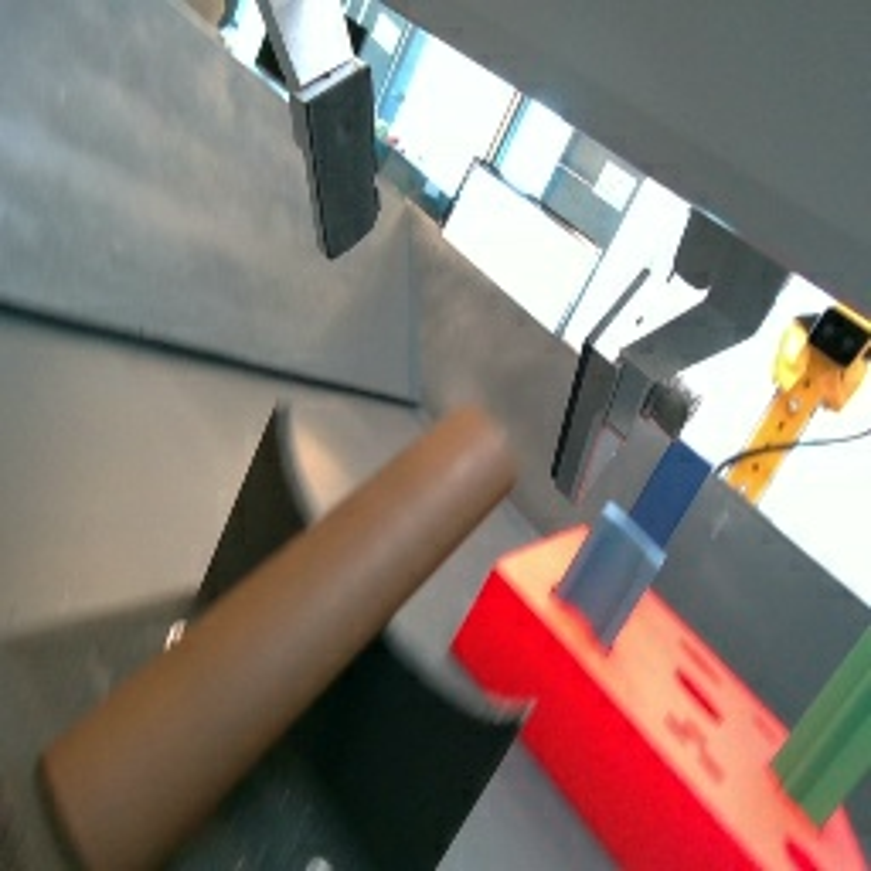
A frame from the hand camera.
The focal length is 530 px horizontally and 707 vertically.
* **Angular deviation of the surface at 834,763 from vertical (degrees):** 0
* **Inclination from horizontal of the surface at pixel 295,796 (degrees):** 0
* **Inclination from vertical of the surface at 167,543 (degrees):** 90
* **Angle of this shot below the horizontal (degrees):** 14
